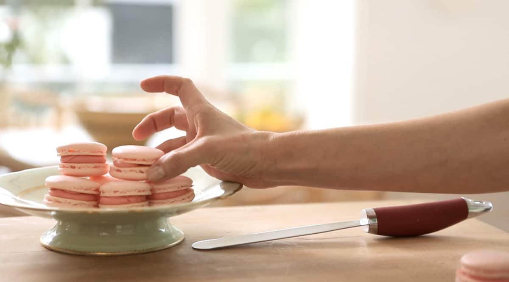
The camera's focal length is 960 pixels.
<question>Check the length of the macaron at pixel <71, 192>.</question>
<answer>4.3 cm</answer>
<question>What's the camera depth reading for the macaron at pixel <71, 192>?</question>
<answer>81.9 cm</answer>
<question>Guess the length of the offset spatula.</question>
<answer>27.7 cm</answer>
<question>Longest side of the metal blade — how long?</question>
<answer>15.1 cm</answer>
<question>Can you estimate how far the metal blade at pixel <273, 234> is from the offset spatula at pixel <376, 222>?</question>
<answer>9.6 cm</answer>
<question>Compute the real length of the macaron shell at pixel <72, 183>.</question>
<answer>4.6 cm</answer>
